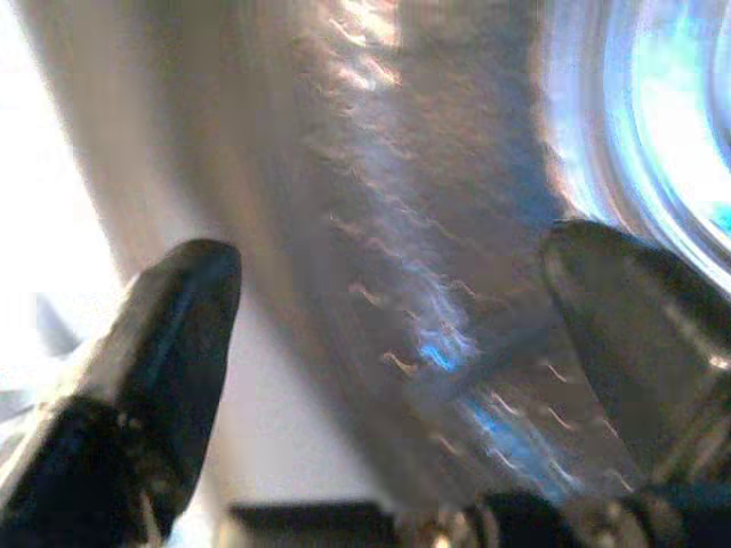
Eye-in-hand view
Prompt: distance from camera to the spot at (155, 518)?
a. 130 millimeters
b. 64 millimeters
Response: b

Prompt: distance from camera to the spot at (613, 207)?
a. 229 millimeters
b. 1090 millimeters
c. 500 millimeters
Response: c

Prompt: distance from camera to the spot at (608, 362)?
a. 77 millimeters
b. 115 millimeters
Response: a

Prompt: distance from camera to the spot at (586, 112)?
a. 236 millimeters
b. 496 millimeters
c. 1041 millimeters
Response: b

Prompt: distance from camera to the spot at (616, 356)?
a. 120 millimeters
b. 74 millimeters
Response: b

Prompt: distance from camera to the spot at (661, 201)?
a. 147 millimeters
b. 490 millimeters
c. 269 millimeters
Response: b

